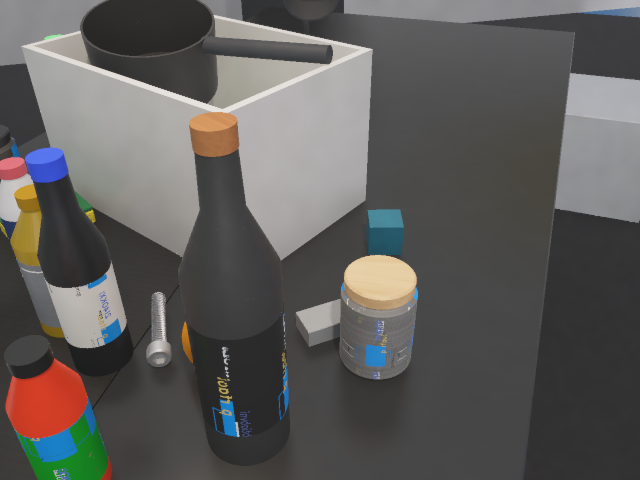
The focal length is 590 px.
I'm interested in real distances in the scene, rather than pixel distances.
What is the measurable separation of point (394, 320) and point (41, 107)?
1.938 ft

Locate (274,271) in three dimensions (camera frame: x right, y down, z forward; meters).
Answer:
(-0.033, 0.022, 0.419)

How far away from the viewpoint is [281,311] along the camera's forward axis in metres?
0.444

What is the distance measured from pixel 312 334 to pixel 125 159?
0.329 metres

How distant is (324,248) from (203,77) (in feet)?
0.901

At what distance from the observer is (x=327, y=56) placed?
684 millimetres

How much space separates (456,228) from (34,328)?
539 millimetres

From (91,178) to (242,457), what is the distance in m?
0.485

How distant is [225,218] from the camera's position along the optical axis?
38.8 centimetres

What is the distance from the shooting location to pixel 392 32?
1582mm

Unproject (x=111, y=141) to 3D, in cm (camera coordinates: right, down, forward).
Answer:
(-26.1, -12.3, 73.1)

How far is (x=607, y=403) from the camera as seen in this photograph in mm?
1445

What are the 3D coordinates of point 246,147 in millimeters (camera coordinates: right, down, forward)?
(-77, -97, 618)

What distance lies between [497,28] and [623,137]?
0.667 metres

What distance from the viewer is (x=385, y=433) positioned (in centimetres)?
53.4

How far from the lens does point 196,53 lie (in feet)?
2.408

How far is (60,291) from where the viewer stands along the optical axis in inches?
20.63

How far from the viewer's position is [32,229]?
56.5cm
